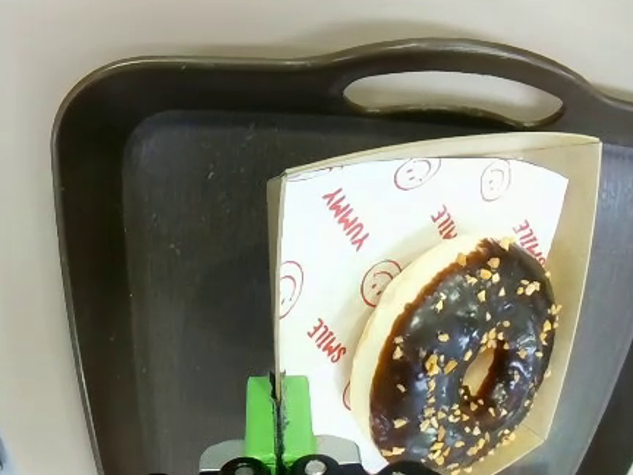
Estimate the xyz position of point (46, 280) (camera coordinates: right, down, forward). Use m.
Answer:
(-0.119, 0.019, 0.213)

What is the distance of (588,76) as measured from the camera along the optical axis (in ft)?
0.65

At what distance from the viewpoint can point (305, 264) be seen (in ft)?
0.48

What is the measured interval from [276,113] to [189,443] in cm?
16.5

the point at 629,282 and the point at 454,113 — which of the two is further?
the point at 629,282

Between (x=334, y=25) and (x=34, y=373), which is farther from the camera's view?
(x=34, y=373)

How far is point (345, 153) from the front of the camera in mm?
203

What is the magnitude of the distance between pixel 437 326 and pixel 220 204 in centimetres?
9.7

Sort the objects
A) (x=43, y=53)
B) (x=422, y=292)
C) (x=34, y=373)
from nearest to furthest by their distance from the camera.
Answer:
(x=422, y=292), (x=43, y=53), (x=34, y=373)

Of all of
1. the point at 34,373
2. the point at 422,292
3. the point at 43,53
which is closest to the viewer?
the point at 422,292

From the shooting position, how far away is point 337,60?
16.3cm

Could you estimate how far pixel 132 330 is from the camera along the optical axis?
8.70 inches

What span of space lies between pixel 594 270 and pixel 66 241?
22.8 centimetres

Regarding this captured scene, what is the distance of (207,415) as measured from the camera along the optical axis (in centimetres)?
24.0

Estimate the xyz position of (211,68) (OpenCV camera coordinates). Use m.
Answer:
(-0.034, -0.055, 0.163)

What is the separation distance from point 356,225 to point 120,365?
134 mm

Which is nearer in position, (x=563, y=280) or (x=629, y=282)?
(x=563, y=280)

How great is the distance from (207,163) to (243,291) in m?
0.06

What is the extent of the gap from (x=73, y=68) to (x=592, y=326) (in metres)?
0.26

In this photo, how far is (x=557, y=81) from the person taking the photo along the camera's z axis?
0.17 m

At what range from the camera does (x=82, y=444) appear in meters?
0.25

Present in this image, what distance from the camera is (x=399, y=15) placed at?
187 mm

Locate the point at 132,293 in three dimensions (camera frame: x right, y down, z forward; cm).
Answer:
(-7.8, 2.4, 21.5)
